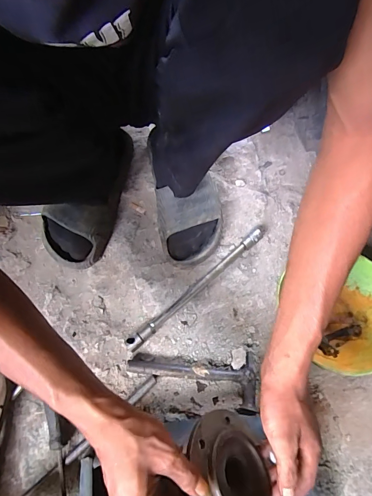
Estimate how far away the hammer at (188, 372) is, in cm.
52.9
